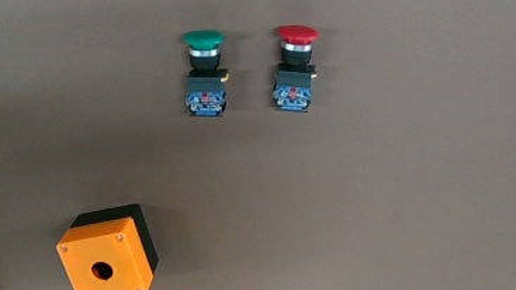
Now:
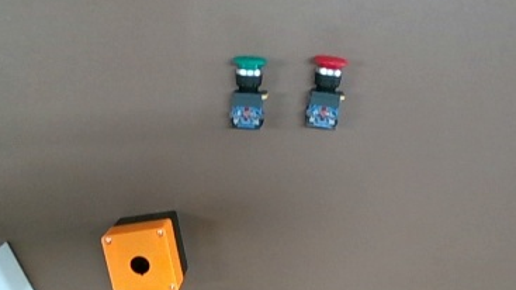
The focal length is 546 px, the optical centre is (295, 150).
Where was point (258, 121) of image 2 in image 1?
[219, 107]
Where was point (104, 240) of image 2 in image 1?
[60, 247]
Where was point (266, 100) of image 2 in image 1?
[227, 82]
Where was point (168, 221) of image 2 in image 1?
[129, 220]
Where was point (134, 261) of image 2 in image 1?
[95, 267]
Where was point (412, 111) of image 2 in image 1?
[395, 84]
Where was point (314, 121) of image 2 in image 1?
[283, 104]
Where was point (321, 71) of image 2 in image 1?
[287, 46]
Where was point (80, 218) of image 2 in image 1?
[36, 217]
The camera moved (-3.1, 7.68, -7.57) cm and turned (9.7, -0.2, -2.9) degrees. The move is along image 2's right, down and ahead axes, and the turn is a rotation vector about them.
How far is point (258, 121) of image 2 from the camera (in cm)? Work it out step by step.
Match in image 1: (219, 107)
Lens distortion: small
Corrected for the turn = (219, 107) rotated by (-9.7, 0.2, 2.9) degrees = (221, 196)
Parallax in y = 196 - 121 = 75 px
Pixels from centre = 196 - 150 = 46 px
Depth = (focal length * move down - pixels from centre * move ahead) / parallax = (546 * 7.68 - 46 * (-7.57)) / 75 = (4193.28 - (-348.22)) / 75 = 4541.5 / 75 = 60.6 cm
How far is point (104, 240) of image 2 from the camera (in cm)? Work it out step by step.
Match in image 1: (60, 247)
Lens distortion: small
Corrected for the turn = (60, 247) rotated by (-9.7, 0.2, 2.9) degrees = (45, 333)
Parallax in y = 333 - 240 = 93 px
Pixels from centre = 333 - 150 = 183 px
Depth = (focal length * move down - pixels from centre * move ahead) / parallax = (546 * 7.68 - 183 * (-7.57)) / 93 = (4193.28 - (-1385.31)) / 93 = 5578.59 / 93 = 60.0 cm
